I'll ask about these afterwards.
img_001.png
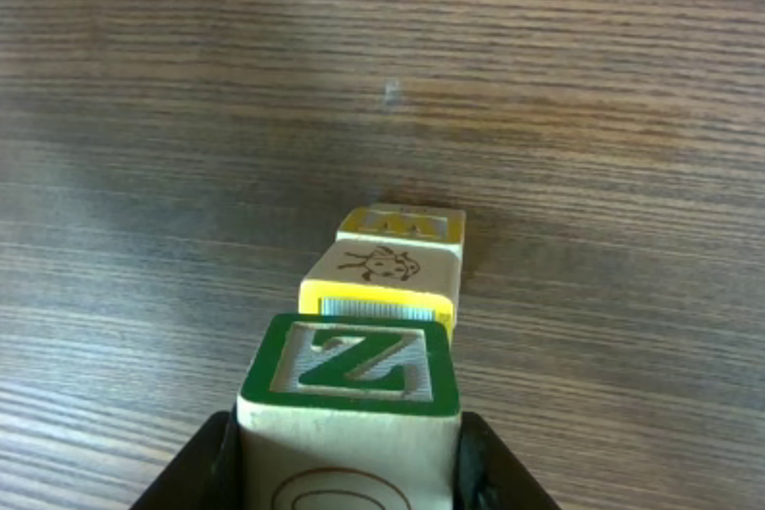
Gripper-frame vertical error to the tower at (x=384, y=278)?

up by 0.009 metres

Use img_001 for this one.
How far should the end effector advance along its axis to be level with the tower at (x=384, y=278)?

0.034 metres

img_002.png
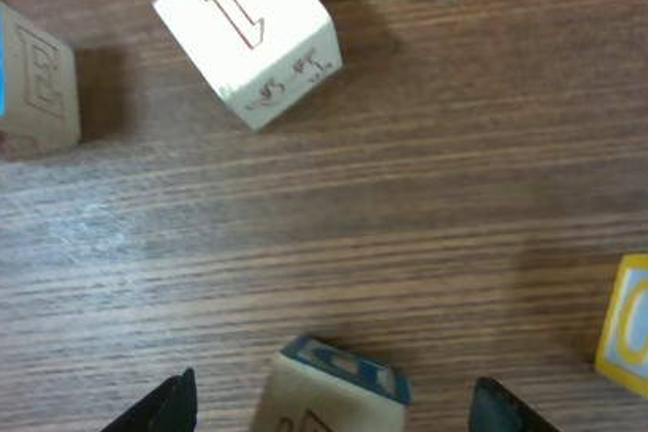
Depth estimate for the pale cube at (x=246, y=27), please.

0.115 metres

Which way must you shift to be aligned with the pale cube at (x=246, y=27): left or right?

left

